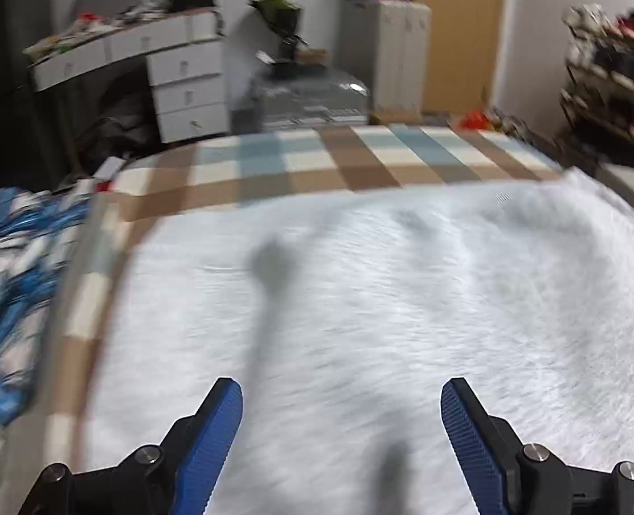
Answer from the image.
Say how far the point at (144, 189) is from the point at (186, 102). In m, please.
About 1.199m.
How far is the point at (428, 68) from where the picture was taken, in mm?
About 1852mm.
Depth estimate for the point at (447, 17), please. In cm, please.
About 165.6cm.
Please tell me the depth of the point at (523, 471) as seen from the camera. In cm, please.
About 5.6cm.
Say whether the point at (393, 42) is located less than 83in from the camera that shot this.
Yep.
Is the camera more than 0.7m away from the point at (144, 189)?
Nope.
